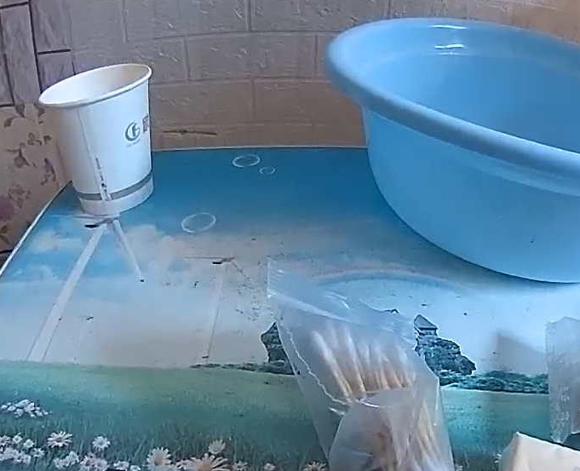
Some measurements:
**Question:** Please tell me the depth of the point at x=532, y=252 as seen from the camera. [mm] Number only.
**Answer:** 234

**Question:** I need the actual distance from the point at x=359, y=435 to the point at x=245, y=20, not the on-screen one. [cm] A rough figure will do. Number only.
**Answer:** 70

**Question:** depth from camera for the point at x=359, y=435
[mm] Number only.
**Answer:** 156

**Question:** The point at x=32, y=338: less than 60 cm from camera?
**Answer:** yes

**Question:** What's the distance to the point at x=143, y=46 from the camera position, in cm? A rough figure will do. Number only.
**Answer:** 77

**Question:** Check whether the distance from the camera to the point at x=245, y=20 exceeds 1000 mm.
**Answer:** no

